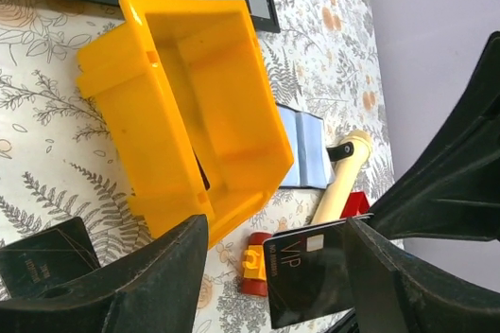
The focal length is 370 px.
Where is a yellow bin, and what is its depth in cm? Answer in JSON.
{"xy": [176, 78], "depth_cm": 32.3}
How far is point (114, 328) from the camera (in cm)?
6.6
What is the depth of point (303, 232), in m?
0.18
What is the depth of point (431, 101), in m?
0.81
